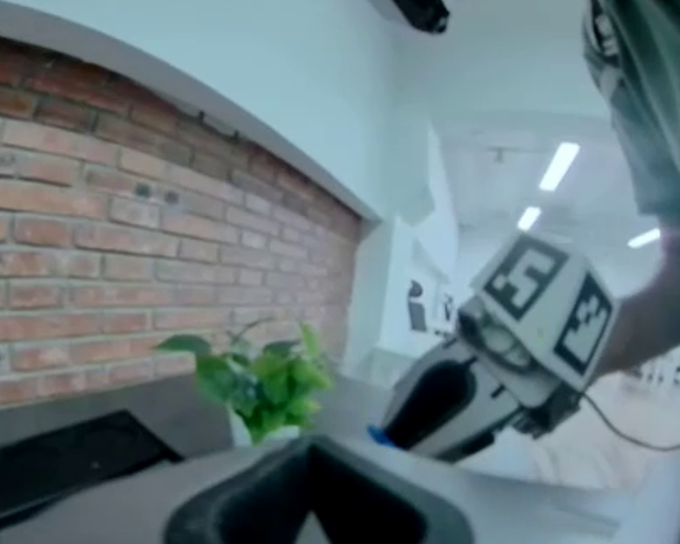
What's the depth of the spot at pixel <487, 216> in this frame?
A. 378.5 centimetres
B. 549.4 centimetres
B. 549.4 centimetres
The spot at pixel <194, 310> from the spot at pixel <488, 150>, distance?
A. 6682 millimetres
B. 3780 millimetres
B. 3780 millimetres
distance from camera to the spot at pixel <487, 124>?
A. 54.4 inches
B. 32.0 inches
A. 54.4 inches
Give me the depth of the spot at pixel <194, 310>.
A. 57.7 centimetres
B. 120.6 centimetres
A. 57.7 centimetres
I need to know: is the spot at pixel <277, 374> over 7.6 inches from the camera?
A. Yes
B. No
A. Yes
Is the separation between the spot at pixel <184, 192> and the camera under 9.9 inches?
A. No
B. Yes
A. No
